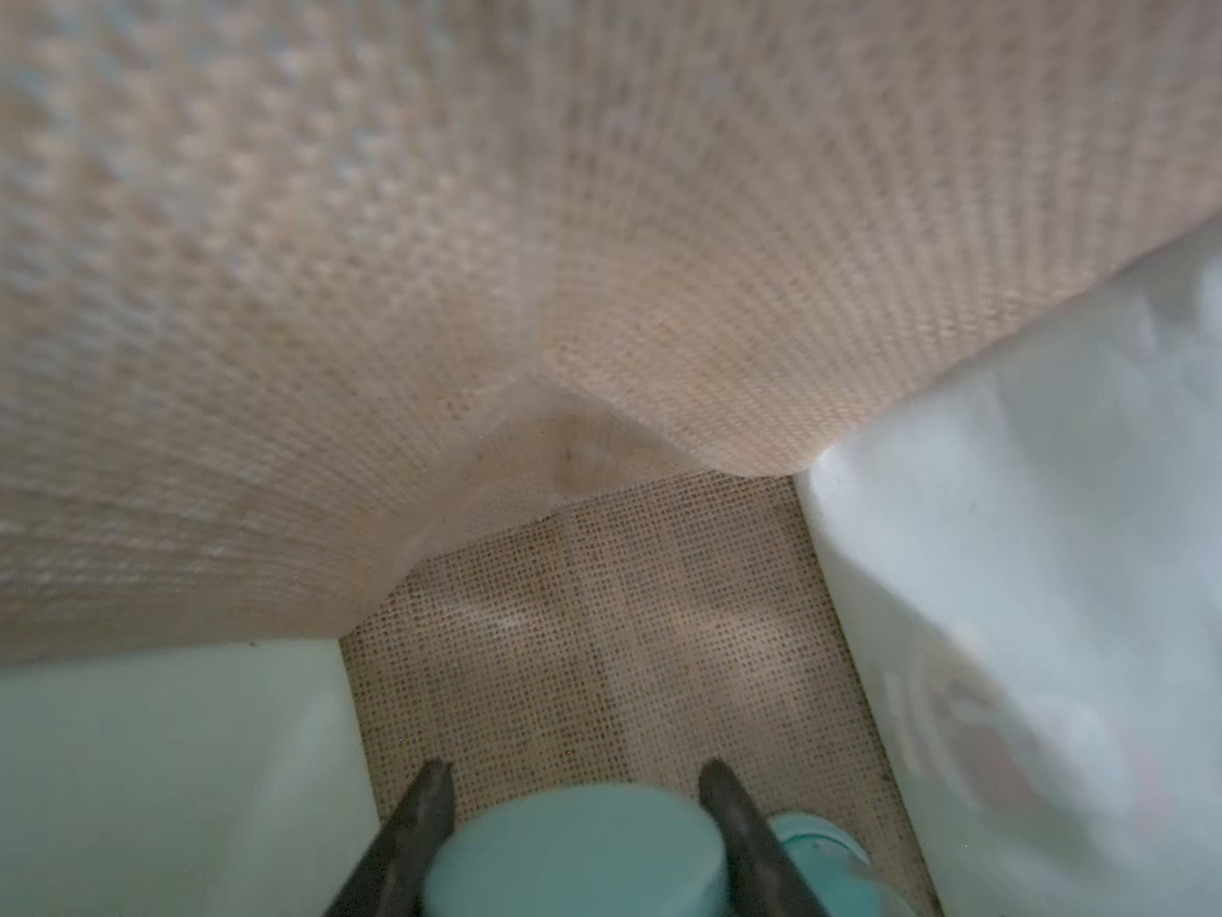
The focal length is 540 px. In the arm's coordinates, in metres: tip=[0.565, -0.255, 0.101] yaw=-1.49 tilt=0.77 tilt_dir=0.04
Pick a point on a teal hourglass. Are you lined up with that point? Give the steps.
Teal hourglass: pixel (573, 868)
Spot straight below the gripper: (588, 785)
Gap right in the image ≈ -0.003 m
Gap up in the image ≈ -0.005 m
Image right, in the arm's axes = (cos(yaw), sin(yaw)) = (cos(-1.49), sin(-1.49)) = (0.081, -0.997)
Image up, in the arm's axes = (-sin(yaw), cos(yaw)) = (0.997, 0.081)
Move = gap right × image right + gap up × image up = -0.003 × (0.081, -0.997) + (-0.005) × (0.997, 0.081) = (-0.005, 0.003) m
Goal = tip + move = (0.565, -0.255) + (-0.005, 0.003) = (0.560, -0.252) m
Length of the move = √((-0.005)² + 0.003²) = 0.006 m
Lined up (within 0.02 m)? 0.006 < 0.02, so yes
